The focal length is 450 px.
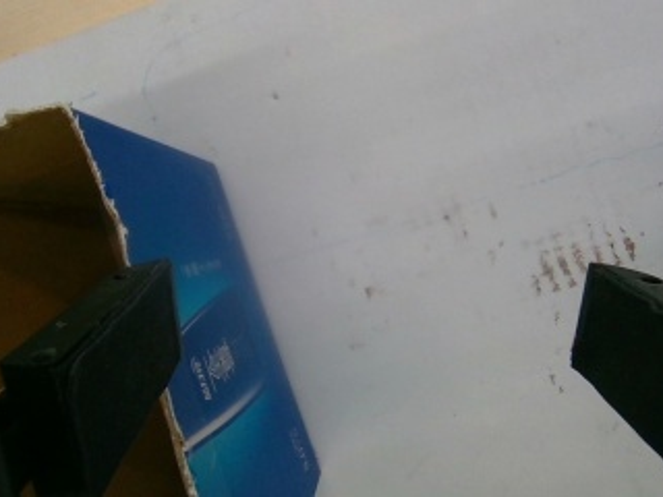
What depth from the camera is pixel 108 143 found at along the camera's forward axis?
190 mm

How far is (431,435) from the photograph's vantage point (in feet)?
1.087

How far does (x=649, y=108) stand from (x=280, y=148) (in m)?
0.252

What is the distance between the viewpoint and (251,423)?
24.7cm

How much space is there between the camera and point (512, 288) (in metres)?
0.317

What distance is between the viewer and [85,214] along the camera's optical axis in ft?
1.042

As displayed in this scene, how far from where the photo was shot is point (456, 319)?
323 millimetres

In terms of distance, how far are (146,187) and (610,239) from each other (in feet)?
0.971

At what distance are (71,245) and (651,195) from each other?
0.390 meters

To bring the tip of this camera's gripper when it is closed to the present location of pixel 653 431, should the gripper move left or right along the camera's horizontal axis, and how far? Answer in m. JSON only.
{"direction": "right", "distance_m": 0.045}

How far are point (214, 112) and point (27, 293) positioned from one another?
6.73 inches

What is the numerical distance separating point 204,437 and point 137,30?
11.64 inches

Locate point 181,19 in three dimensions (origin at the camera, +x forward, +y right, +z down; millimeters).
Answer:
(329, -110, -168)

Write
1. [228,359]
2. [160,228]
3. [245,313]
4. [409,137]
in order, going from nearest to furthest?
[160,228] → [228,359] → [245,313] → [409,137]

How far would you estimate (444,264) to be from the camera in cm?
32.1

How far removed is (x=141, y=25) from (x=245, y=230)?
171mm

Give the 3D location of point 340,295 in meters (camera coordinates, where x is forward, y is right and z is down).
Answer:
(0.330, 0.007, 0.034)

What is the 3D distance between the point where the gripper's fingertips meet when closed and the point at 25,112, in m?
0.150

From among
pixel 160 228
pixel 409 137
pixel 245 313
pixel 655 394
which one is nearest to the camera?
pixel 655 394

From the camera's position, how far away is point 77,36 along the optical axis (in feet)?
1.109

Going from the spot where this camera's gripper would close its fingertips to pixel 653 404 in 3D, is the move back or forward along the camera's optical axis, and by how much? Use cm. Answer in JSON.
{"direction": "back", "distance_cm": 3.9}

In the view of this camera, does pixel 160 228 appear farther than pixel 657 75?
No

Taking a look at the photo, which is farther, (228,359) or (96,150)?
(228,359)

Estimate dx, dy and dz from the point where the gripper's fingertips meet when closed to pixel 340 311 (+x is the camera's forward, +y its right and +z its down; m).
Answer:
(0.217, -0.002, 0.039)

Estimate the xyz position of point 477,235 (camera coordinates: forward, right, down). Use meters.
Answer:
(0.317, 0.103, -0.009)

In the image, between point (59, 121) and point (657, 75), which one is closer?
point (59, 121)

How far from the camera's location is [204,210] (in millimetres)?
279
